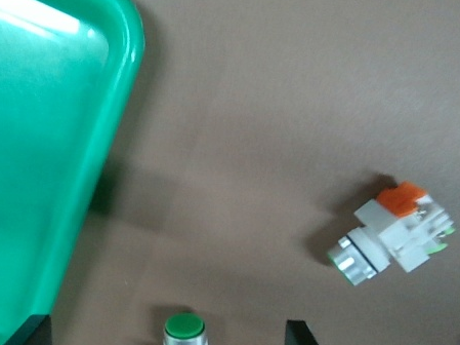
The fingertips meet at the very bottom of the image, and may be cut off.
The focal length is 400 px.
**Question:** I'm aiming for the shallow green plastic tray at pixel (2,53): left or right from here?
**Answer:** left

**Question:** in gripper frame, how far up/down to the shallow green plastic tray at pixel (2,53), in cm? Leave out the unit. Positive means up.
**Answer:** 13.4

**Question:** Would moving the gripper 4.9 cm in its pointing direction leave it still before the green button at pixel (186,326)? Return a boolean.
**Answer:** True

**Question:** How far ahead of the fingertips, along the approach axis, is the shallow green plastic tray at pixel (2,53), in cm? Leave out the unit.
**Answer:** 6.7

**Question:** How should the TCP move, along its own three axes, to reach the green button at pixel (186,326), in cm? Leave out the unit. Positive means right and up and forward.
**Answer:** (0.6, -2.8, 8.1)

